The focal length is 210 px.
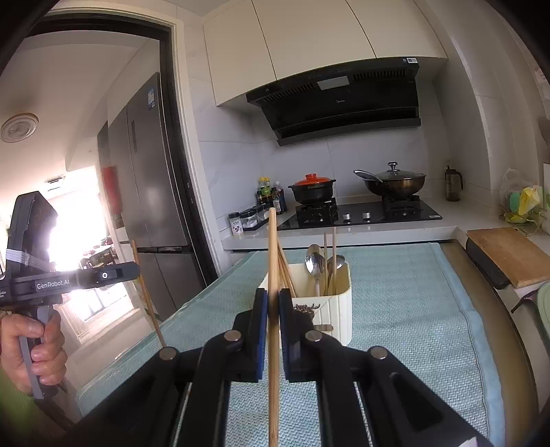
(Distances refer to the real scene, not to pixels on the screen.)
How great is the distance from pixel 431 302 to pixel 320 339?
449mm

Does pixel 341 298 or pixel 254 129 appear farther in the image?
pixel 254 129

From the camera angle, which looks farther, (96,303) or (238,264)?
(96,303)

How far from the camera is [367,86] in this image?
0.78m

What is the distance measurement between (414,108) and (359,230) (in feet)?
2.60

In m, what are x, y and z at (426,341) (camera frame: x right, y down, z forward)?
(0.278, 0.187, 0.269)

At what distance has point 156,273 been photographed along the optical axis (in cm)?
135.9

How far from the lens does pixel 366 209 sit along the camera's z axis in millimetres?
989

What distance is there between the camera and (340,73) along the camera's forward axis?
2.280ft

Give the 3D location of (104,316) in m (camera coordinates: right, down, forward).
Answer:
(-2.831, 1.337, 2.557)

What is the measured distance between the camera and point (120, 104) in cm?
101.7

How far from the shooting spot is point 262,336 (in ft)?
0.26

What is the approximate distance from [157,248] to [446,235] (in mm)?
1521

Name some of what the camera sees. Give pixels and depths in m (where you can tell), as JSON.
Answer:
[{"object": "chopstick", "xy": [274, 361], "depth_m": 0.107}, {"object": "doorway", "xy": [78, 240]}]

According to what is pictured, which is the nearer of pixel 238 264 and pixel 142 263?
pixel 238 264

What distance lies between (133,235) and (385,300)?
5.430ft

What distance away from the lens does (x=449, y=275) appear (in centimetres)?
40.9

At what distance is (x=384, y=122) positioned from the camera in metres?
0.91
